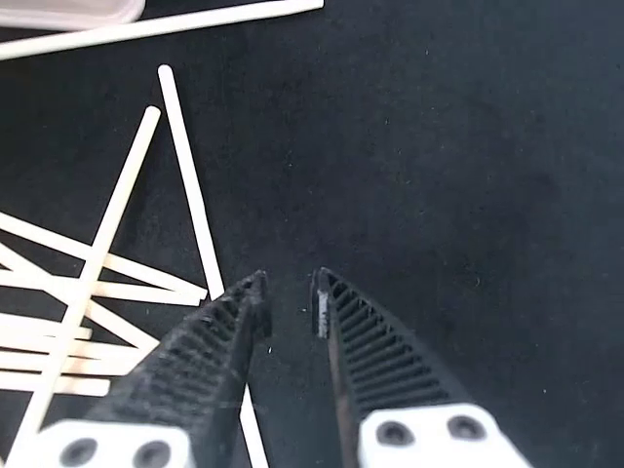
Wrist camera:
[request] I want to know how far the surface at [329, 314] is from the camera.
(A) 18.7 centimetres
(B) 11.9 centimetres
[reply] B
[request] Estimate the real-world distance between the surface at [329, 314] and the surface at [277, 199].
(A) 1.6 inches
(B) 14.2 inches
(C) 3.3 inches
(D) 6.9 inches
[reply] C
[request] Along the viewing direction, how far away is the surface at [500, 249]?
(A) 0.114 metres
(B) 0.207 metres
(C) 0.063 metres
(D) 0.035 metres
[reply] B
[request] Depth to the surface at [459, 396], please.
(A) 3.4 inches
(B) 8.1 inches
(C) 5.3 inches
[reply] A
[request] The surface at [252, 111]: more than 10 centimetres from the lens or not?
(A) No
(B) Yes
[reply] B
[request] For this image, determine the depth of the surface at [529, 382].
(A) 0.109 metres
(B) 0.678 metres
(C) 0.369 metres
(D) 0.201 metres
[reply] D
